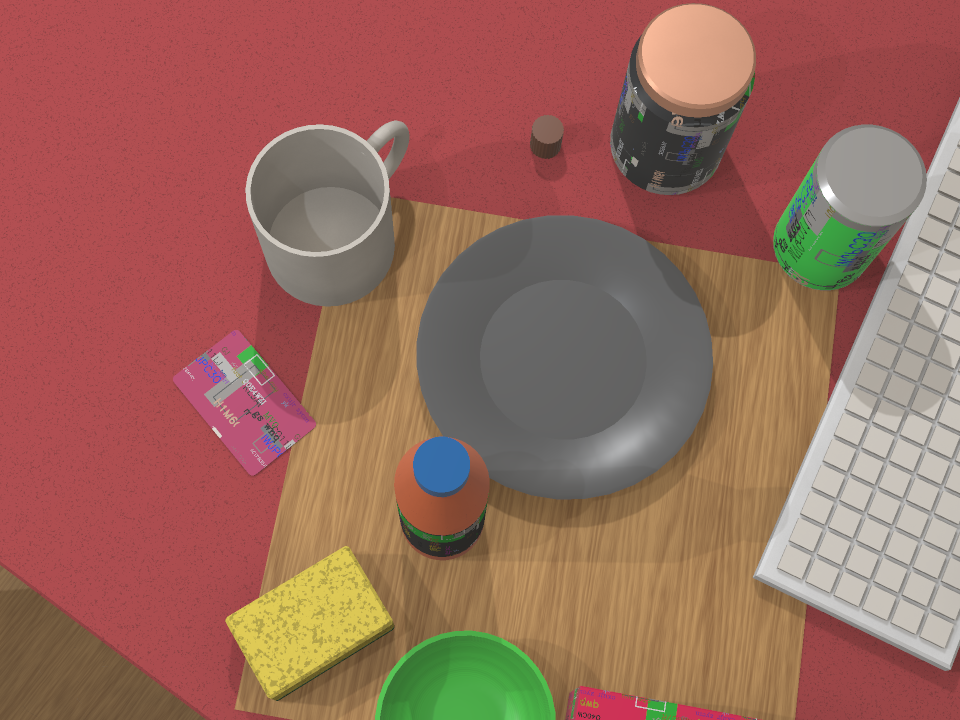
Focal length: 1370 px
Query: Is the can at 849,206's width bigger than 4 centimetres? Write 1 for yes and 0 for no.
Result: 1
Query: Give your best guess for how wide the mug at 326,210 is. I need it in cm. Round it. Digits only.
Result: 9
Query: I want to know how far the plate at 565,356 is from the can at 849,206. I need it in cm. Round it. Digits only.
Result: 21
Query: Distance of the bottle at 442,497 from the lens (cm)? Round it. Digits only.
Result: 73
